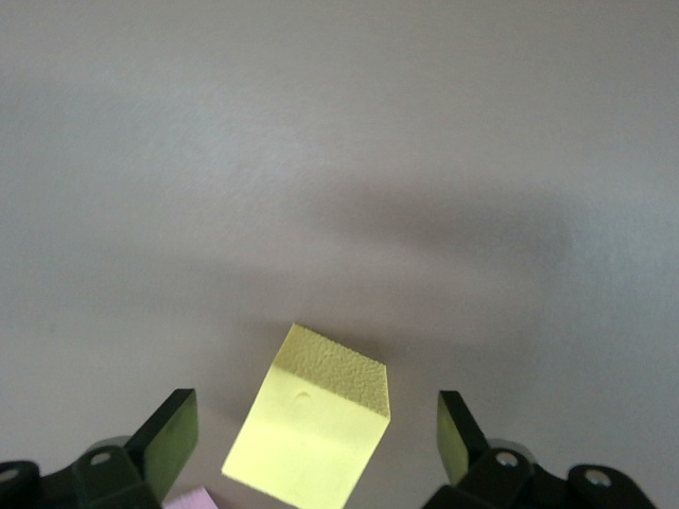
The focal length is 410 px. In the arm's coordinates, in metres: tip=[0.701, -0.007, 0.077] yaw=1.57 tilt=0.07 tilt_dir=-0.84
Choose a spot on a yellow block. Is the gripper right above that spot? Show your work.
Yellow block: at (319, 416)
Where the gripper would land: (322, 388)
Offset right in the picture: about -0.002 m
Offset up in the picture: about -0.012 m
Picture right, in the arm's axes = (cos(yaw), sin(yaw)) = (cos(1.57), sin(1.57)) = (0.001, 1.000)
Picture up, in the arm's axes = (-sin(yaw), cos(yaw)) = (-1.000, 0.001)
Move = offset right * picture right + offset up * picture up = -0.002 * (0.001, 1.000) + (-0.012) * (-1.000, 0.001) = (0.012, -0.002) m
Target = tip + move = (0.701, -0.007) + (0.012, -0.002) = (0.713, -0.009) m
Length of the move = sqrt(0.012^2 + (-0.002)^2) = 0.012 m
Lined up (within 0.02 m)? 0.012 < 0.02, so yes
